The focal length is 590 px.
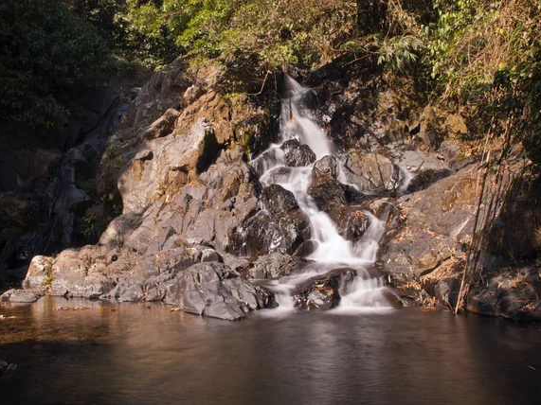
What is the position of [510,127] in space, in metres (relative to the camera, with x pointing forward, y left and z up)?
(11.21, -4.58, 1.44)

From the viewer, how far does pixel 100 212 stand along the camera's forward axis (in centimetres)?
1952

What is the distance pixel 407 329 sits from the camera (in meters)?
11.0

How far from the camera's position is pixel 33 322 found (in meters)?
11.8

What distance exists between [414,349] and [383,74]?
15.4 metres

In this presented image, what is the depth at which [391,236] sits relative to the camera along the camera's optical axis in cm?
1543

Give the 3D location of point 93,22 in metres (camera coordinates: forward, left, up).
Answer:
(30.07, 9.12, 9.29)

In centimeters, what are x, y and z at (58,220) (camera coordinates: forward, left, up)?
(1971, 717, -62)

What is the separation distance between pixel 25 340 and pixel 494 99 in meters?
9.94

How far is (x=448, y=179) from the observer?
1600 cm

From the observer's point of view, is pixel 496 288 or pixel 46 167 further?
pixel 46 167

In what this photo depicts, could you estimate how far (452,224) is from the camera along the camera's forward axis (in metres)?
14.7

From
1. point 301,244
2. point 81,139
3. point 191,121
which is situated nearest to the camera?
point 301,244

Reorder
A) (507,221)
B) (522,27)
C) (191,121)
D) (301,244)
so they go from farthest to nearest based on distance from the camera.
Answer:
1. (191,121)
2. (301,244)
3. (507,221)
4. (522,27)

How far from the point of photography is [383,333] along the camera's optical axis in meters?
10.8

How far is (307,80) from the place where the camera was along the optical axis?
77.9 feet

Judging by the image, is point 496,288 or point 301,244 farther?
point 301,244

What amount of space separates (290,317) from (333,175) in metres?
7.76

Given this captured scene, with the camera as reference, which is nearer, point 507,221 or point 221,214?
point 507,221

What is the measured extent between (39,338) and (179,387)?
377 cm

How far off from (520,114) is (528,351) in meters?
4.32

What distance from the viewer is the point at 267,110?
21.5 metres

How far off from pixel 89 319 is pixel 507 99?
9.26 m
